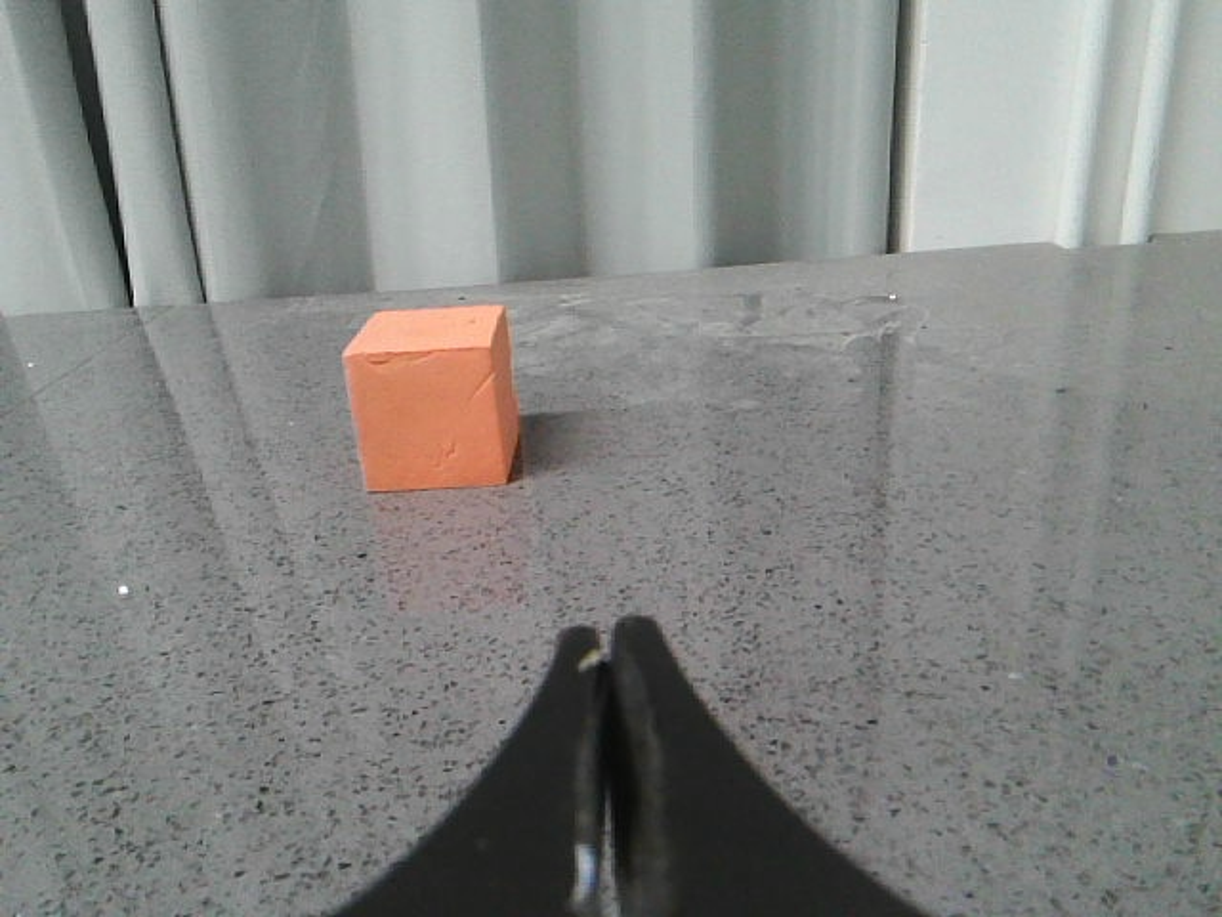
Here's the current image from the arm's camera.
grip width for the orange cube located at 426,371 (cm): 6.8
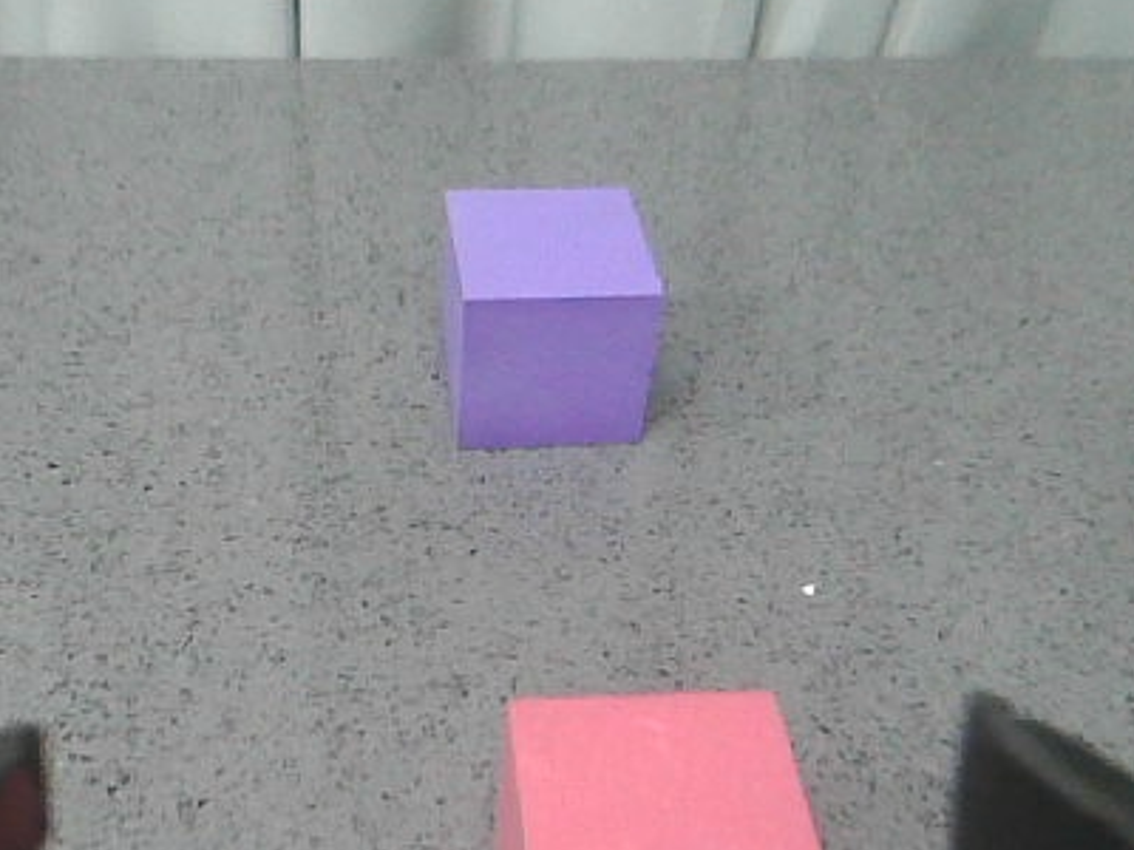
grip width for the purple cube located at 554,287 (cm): 6.5
